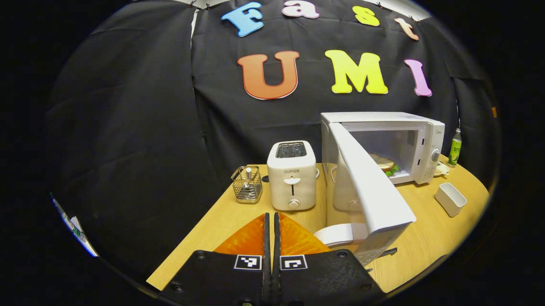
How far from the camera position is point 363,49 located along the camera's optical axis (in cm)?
53.5

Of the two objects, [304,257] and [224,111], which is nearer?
[304,257]

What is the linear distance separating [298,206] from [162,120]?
0.631 metres

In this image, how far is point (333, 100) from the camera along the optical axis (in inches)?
26.12

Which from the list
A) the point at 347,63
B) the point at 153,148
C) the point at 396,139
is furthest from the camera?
the point at 347,63

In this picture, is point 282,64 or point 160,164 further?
point 282,64

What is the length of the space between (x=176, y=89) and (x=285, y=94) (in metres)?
0.515

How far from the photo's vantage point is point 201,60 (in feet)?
1.969

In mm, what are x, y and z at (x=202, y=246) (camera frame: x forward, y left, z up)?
(264, 159, -242)

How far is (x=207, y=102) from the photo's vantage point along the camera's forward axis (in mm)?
676

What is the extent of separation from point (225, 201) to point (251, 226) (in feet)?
1.229

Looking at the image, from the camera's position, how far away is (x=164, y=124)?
1.732 ft

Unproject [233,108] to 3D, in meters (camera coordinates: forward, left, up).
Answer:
(0.687, 0.184, 0.240)

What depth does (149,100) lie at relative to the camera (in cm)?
44.5

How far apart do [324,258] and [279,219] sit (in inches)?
2.67

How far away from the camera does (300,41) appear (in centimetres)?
57.4

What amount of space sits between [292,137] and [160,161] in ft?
2.016

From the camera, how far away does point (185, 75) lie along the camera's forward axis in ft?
1.873

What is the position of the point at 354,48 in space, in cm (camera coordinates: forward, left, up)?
(54.5, -43.0, 62.6)

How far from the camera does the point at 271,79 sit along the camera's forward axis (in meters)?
0.648

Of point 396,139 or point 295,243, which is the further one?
point 396,139

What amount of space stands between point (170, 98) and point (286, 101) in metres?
0.536

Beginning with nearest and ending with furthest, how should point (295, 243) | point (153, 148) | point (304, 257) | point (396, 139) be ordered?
point (304, 257)
point (295, 243)
point (396, 139)
point (153, 148)
